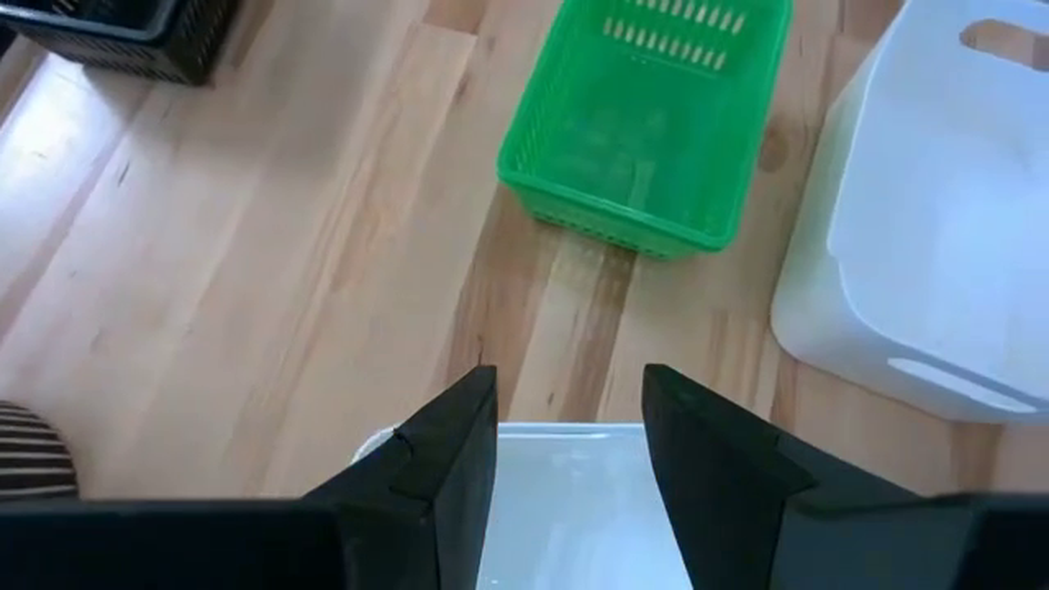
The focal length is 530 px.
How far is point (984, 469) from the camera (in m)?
0.273
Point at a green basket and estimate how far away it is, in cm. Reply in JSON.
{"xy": [631, 145], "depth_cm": 31.8}
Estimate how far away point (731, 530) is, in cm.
7.1
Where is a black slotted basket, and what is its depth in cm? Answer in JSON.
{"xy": [154, 40], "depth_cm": 27.3}
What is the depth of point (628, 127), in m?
0.321
